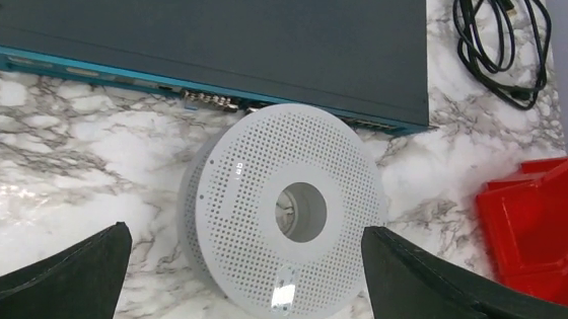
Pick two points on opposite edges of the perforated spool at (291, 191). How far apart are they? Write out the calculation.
True size ≈ 19.3 cm
Endpoints: (249, 311), (320, 110)
Apparent size = √((320 - 249)² + (311 - 110)²) = 213 px
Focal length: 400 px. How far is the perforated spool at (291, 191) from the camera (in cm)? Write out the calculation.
Depth = focal length · true size / apparent size = 400 · 19.3 / 213 = 36.2 cm
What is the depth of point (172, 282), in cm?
37.1
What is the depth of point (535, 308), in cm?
7.5
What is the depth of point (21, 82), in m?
0.327
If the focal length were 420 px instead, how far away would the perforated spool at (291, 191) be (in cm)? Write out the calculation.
Depth = focal length · true size / apparent size = 420 · 19.3 / 213 = 38.1 cm
